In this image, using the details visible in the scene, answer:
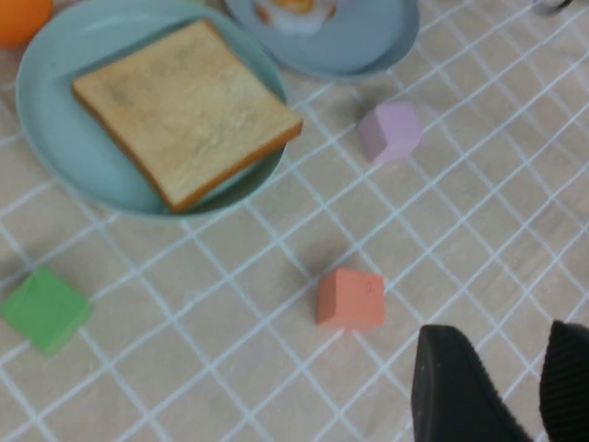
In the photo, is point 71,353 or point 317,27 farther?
point 317,27

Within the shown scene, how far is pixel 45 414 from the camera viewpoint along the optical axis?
12.55 inches

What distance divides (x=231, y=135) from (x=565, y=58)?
1.302 ft

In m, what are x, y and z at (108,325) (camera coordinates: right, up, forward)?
(-0.117, -0.065, 0.347)

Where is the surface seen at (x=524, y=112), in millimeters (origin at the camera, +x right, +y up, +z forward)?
(221, 105, 538)

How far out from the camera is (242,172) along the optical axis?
414mm

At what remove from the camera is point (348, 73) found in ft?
1.597

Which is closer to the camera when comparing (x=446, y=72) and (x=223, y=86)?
(x=223, y=86)

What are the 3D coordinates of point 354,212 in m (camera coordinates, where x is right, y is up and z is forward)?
(0.048, 0.007, 0.436)

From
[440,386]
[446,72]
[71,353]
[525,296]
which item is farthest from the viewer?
[446,72]

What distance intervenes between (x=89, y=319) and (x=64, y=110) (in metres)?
0.150

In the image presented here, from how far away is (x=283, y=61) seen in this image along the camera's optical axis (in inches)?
17.96

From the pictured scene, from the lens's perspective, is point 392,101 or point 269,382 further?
point 392,101

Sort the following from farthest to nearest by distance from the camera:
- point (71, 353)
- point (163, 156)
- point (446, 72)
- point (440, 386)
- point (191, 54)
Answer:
point (446, 72), point (191, 54), point (163, 156), point (71, 353), point (440, 386)

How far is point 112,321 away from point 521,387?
303mm

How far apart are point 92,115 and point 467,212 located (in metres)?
0.307

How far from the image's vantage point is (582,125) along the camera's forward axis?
1.825ft

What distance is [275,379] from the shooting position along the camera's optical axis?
367 millimetres

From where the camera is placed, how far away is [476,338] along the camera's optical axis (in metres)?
0.427

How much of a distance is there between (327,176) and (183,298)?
152mm

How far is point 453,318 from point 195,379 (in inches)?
7.93

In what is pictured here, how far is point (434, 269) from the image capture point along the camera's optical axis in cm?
43.9

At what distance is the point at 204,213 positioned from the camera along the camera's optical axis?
37.9 centimetres
